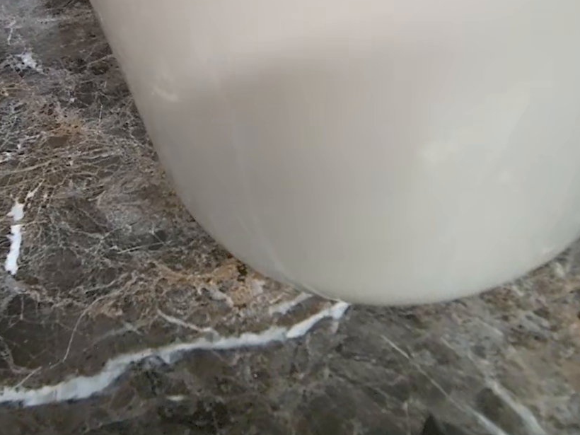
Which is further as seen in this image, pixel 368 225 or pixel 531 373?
pixel 531 373

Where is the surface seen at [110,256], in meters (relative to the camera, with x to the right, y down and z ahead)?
(-0.079, 0.016, 0.197)

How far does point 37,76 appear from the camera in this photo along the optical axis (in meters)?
0.27

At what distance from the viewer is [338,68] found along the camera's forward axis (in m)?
0.09

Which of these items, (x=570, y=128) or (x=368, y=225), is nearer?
(x=570, y=128)

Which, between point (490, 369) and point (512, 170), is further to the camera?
point (490, 369)

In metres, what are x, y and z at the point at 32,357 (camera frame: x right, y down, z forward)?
(-0.101, 0.052, 0.173)

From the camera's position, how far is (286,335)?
0.591ft

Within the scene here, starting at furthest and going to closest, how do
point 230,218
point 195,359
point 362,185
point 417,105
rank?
point 195,359 > point 230,218 > point 362,185 > point 417,105

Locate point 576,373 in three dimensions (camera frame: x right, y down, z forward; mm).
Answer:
(84, 43, 175)

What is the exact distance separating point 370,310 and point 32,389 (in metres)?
0.13

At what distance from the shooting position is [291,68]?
9.0 cm

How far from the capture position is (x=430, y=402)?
0.17 meters

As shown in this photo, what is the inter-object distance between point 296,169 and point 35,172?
0.17 meters

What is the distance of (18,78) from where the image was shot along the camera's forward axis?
26.9 cm

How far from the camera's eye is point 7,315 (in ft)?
0.60

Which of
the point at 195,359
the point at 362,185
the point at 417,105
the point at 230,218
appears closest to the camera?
the point at 417,105

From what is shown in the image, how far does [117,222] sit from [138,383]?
0.231 ft

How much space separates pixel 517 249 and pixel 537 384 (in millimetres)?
48

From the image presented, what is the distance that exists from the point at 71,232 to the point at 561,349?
0.614ft

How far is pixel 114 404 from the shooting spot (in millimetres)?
165

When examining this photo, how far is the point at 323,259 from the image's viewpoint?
14.9 centimetres

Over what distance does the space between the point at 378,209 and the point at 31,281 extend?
0.499 ft
